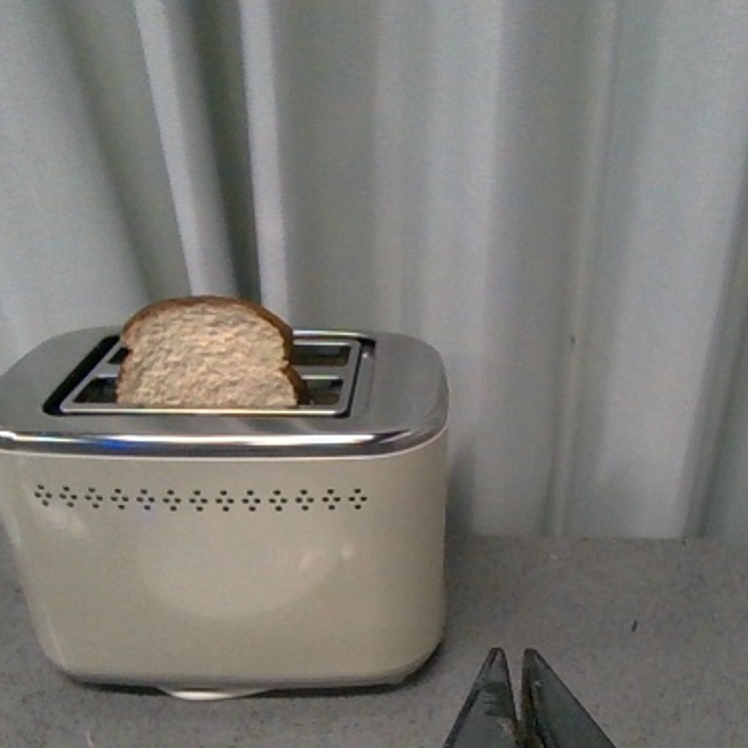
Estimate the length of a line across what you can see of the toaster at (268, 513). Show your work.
Actual size ~ 23.6 cm
Opposite edges: (0, 511), (443, 515)
Size in the image = sqrt((443 - 0)**2 + (515 - 511)**2) = 443 px
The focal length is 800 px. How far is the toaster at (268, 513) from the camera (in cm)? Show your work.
Depth = focal length * actual size / size in the image = 800 * 23.6 / 443 = 42.6 cm
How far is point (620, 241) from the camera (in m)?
0.564
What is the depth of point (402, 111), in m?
0.537
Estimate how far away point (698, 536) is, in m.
0.688
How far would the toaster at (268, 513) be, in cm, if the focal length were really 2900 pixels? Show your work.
Depth = focal length * actual size / size in the image = 2900 * 23.6 / 443 = 154.5 cm
